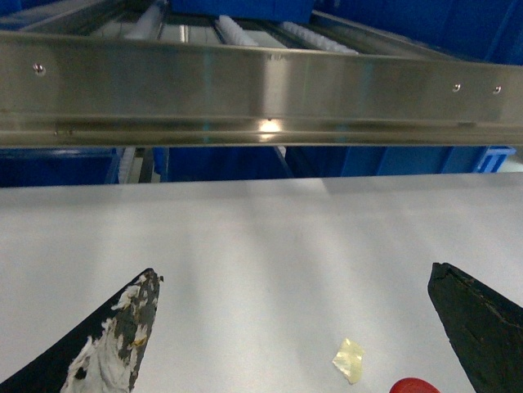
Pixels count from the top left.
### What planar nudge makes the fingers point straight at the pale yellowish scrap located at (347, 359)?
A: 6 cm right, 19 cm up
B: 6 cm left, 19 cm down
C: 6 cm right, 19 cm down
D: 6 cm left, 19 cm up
C

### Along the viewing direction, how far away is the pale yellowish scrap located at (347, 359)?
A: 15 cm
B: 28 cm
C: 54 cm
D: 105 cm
B

